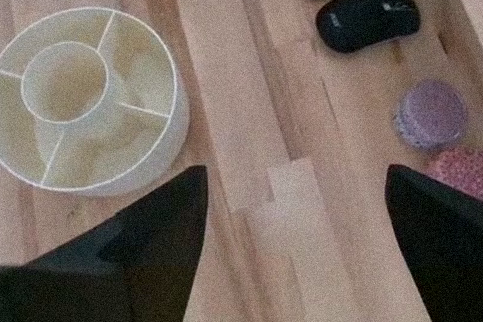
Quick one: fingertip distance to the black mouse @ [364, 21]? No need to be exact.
Approx. 326mm

